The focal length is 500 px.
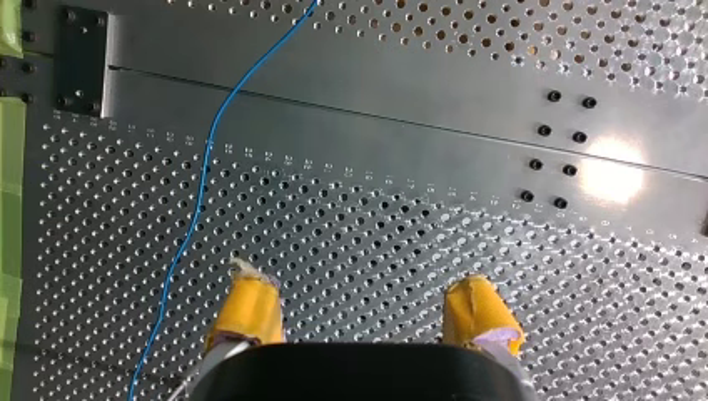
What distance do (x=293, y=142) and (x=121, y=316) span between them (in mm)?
270

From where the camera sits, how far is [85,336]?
555 millimetres

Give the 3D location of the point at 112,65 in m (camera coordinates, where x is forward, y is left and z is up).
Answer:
(0.492, 0.237, 0.145)

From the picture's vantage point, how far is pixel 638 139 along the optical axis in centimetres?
44.1

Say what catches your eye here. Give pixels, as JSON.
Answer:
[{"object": "cable", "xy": [201, 189]}]

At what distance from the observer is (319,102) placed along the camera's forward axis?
0.470 meters

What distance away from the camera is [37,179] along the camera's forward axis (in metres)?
0.523

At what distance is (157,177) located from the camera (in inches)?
19.90

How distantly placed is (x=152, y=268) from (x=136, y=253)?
23 mm

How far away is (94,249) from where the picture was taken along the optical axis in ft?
1.746

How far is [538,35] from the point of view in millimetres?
434

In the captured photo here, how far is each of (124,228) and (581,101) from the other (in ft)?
1.507

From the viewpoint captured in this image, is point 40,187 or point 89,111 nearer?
point 89,111

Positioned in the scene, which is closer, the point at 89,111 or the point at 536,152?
the point at 536,152

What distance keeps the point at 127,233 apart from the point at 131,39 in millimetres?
192

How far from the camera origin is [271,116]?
1.570 feet

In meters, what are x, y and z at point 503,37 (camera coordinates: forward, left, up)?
(0.438, -0.128, 0.154)
